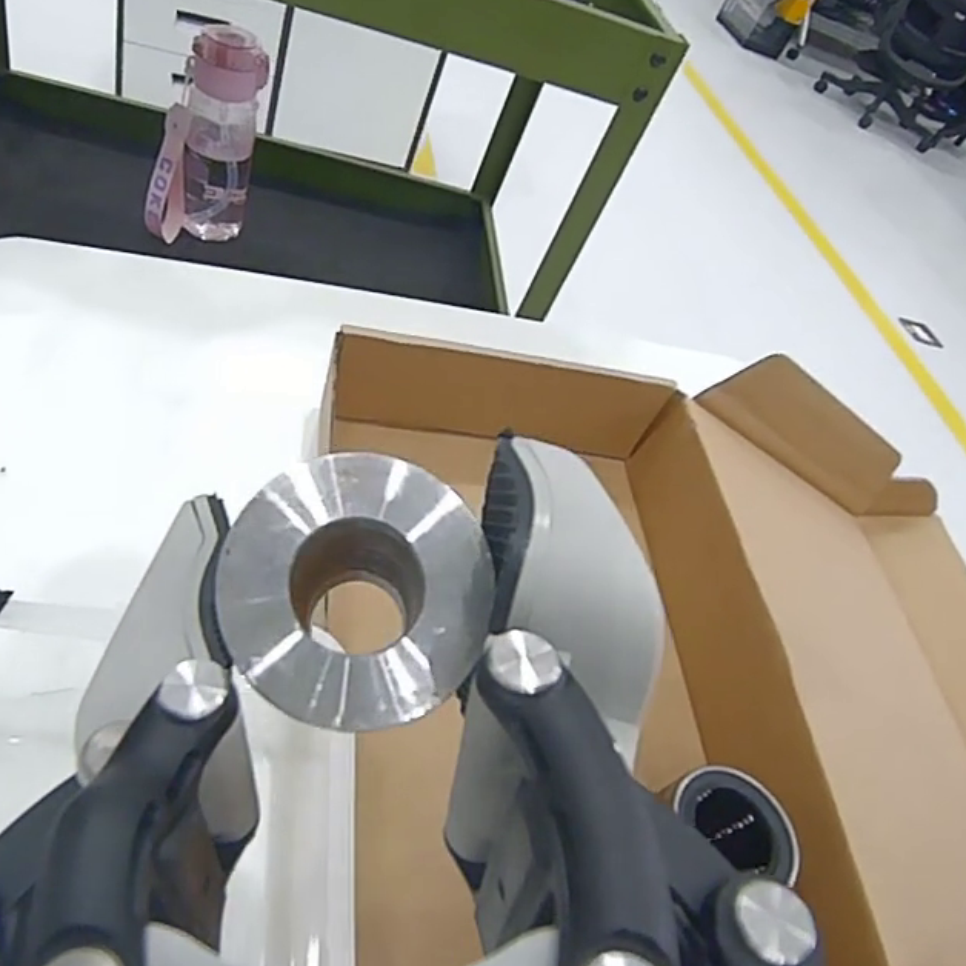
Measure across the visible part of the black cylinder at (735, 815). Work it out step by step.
True size ≈ 5.1 cm
Edge pixels: (690, 773), (798, 872)
Size in pixels = √((798 − 690)² + (872 − 773)²) = 147 px
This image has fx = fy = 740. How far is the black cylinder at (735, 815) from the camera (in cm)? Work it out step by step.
Depth = focal length × true size / size in pixels = 740 × 5.1 / 147 = 25.7 cm
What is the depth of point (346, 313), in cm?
52.2
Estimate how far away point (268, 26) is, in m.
1.731
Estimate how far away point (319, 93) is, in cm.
186.7
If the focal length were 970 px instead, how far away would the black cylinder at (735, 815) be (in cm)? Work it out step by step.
Depth = focal length × true size / size in pixels = 970 × 5.1 / 147 = 33.7 cm
